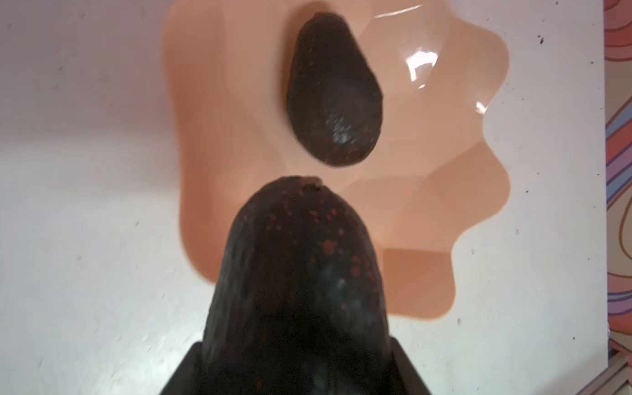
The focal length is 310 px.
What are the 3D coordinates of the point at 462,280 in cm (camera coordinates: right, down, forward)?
(15.0, 8.1, 34.2)

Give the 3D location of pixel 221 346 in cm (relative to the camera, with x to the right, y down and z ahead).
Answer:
(-2.3, 3.3, 7.2)

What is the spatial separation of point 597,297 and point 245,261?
0.600 m

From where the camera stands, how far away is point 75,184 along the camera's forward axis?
16.4 centimetres

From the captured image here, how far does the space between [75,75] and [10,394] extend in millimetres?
172

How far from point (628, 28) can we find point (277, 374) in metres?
0.662

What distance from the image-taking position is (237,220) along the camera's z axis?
0.265 ft

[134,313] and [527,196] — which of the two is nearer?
[134,313]

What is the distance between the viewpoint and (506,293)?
0.382 metres

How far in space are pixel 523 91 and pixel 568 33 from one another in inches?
4.43

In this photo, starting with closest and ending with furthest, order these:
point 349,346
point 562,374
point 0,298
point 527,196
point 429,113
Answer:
point 349,346, point 0,298, point 429,113, point 527,196, point 562,374

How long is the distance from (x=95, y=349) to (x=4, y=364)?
0.044m

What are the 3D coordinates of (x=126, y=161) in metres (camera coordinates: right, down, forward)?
(-0.117, -0.021, 0.176)

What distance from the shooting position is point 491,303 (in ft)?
1.215

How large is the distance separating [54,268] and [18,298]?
2.2 cm

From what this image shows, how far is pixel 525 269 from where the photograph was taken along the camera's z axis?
0.398 metres

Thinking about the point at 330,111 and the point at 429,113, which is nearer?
the point at 330,111

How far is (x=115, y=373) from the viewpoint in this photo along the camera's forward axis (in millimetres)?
183

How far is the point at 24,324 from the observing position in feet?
0.516

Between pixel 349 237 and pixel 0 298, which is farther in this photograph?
pixel 0 298

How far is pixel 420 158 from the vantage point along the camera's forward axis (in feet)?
0.870

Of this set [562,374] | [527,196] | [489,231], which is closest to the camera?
[489,231]

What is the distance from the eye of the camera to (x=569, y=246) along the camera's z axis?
443mm
